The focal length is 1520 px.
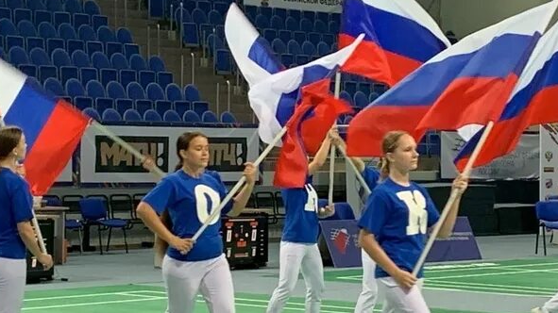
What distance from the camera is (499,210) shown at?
3567cm

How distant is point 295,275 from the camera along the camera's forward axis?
1533 cm

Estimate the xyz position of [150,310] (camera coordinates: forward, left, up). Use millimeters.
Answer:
(18933, 1594, -1917)

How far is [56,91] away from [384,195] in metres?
19.9

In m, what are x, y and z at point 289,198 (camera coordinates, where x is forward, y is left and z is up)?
(15.03, -0.10, -0.41)

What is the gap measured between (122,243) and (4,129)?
1864cm

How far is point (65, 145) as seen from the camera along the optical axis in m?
13.6

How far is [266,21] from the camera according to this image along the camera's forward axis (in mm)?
37327

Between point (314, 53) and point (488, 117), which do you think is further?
point (314, 53)

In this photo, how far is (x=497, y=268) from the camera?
25.8m

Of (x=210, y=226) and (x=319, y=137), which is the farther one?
(x=319, y=137)

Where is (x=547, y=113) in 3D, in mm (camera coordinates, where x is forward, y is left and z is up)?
(15123, -2670, 428)

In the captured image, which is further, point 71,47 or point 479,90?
point 71,47

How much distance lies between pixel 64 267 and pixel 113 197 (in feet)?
14.1

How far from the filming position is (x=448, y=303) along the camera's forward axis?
64.9 ft

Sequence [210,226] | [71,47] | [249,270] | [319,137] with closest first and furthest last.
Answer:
1. [210,226]
2. [319,137]
3. [249,270]
4. [71,47]

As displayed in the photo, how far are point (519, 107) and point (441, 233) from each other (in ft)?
9.58

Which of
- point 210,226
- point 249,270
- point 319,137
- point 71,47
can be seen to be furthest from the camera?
point 71,47

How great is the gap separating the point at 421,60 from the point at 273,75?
247cm

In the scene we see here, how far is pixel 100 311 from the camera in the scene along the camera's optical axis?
1885 cm

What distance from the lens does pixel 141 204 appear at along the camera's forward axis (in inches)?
457

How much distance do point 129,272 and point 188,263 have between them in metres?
13.3

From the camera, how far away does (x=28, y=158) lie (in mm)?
13679
